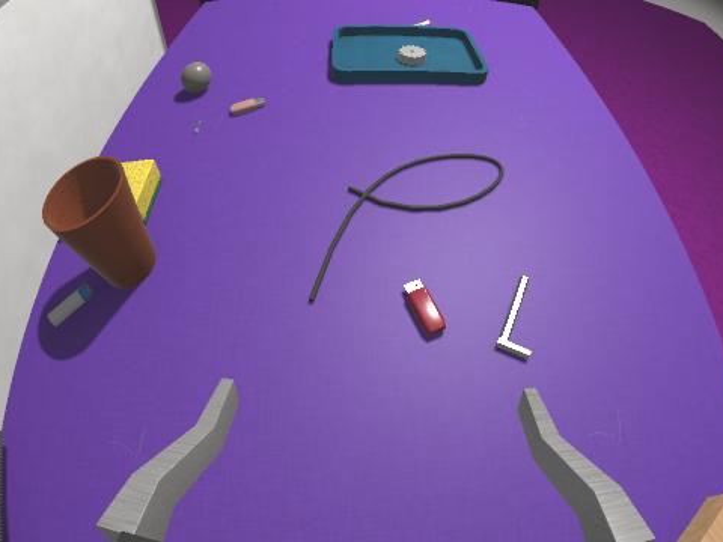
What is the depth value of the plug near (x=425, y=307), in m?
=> about 0.326 m
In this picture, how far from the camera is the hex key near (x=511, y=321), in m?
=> about 0.321 m
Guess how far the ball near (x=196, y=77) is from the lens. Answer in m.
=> about 0.484 m
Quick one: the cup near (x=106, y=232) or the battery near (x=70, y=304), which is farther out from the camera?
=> the battery
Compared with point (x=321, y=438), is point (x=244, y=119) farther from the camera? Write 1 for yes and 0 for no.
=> 1
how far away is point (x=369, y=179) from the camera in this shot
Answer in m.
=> about 0.416 m
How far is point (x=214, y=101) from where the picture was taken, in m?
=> about 0.501 m
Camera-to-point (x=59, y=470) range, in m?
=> about 0.256 m
